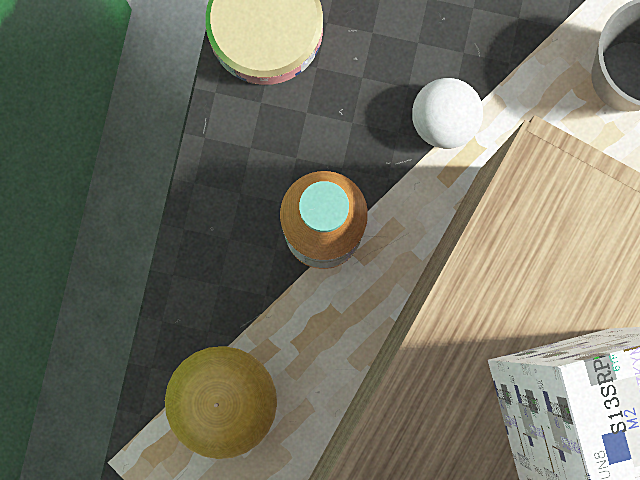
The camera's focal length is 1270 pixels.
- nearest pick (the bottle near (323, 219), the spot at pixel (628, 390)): the spot at pixel (628, 390)
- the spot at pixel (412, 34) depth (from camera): 94.9 cm
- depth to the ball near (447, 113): 89.2 cm
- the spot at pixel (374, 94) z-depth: 94.5 cm
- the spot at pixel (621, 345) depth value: 53.8 cm
